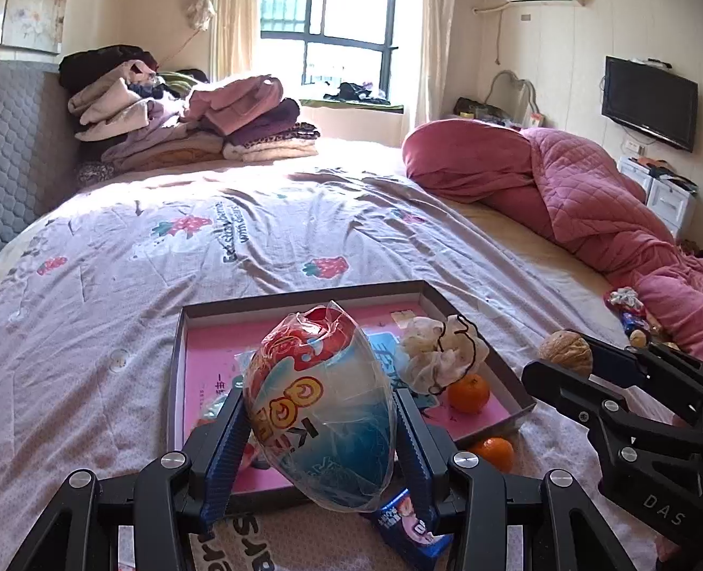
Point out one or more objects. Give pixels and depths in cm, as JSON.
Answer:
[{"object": "bed sheet", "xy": [114, 318], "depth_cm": 32.7}, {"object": "large wrapped toy egg", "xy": [321, 409], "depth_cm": 8.4}, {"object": "tray", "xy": [301, 301], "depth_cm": 37.9}, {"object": "pink quilt", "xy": [570, 200], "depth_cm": 63.2}, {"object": "orange", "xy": [469, 393], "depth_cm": 26.2}]

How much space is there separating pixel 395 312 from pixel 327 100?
2.79 m

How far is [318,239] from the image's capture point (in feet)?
1.85

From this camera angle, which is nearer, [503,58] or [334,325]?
[334,325]

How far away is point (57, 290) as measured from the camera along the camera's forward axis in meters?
0.35

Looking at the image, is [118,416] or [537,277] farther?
[537,277]

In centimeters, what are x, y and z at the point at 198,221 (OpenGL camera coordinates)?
(-28.6, 12.6, -57.3)

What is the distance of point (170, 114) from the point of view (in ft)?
3.38

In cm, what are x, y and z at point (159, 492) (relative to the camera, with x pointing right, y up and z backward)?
(-4.3, -4.7, -5.5)

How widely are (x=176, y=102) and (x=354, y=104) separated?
6.290ft

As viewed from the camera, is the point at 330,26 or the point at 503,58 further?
the point at 330,26

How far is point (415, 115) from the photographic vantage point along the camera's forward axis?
8.755 feet

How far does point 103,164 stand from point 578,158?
1603 mm

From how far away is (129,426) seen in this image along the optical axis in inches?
8.61

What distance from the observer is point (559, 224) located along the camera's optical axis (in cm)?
62.8

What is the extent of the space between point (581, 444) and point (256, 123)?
1242mm

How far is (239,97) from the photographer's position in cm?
102.0

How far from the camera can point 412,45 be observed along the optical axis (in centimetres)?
248.2
